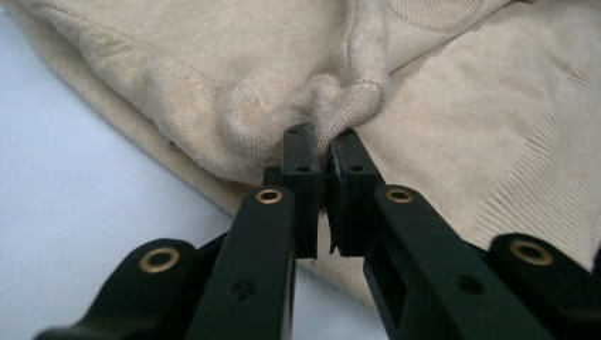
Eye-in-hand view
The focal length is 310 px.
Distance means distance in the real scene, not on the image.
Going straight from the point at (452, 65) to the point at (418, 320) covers 19.2 centimeters.
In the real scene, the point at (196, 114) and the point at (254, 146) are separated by 3.9 centimeters, point to point.
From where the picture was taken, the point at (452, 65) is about 20.2 centimeters away.
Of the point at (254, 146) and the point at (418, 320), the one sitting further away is the point at (254, 146).
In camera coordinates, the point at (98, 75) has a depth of 16.3 centimeters.
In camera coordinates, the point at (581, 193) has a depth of 17.5 centimeters.
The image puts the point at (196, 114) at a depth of 14.5 centimeters.
